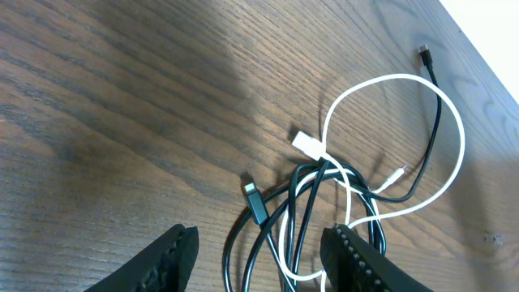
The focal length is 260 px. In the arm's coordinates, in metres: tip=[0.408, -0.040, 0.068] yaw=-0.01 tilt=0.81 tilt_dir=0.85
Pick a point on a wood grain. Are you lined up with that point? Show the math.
Wood grain: pixel (160, 90)
Spot straight below the gripper: (186, 214)
Offset right in the picture ≈ -0.019 m
Offset up in the picture ≈ 0.073 m
Picture right, in the arm's axes = (cos(yaw), sin(yaw)) = (cos(-0.01), sin(-0.01)) = (1.000, -0.010)
Picture up, in the arm's axes = (-sin(yaw), cos(yaw)) = (0.010, 1.000)
Move = offset right × picture right + offset up × picture up = -0.019 × (1.000, -0.010) + 0.073 × (0.010, 1.000) = (-0.018, 0.073) m
Target = tip + move = (0.408, -0.040) + (-0.018, 0.073) = (0.390, 0.033) m
Distance to move = √((-0.018)² + 0.073²) = 0.075 m
Lined up (within 0.02 m)? 0.075 ≥ 0.02, so no
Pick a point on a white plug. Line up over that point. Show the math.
White plug: pixel (305, 143)
Spot straight below the gripper: (186, 214)
Offset right in the picture ≈ 0.092 m
Offset up in the picture ≈ 0.051 m
Picture right, in the arm's axes = (cos(yaw), sin(yaw)) = (cos(-0.01), sin(-0.01)) = (1.000, -0.010)
Picture up, in the arm's axes = (-sin(yaw), cos(yaw)) = (0.010, 1.000)
Move = offset right × picture right + offset up × picture up = 0.092 × (1.000, -0.010) + 0.051 × (0.010, 1.000) = (0.093, 0.050) m
Target = tip + move = (0.408, -0.040) + (0.093, 0.050) = (0.501, 0.010) m
Distance to move = √(0.093² + 0.050²) = 0.106 m
Already lined up (within 0.02 m)? 0.106 ≥ 0.02, so no
